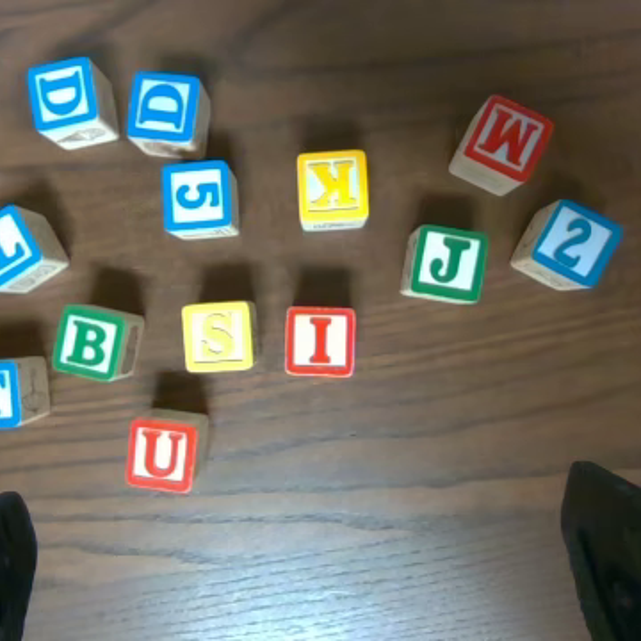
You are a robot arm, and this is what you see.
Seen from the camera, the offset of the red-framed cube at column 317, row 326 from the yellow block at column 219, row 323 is 43mm right, 2mm down and 4mm back.
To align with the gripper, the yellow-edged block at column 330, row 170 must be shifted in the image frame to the left.
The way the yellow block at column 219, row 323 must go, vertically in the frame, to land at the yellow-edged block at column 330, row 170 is up.
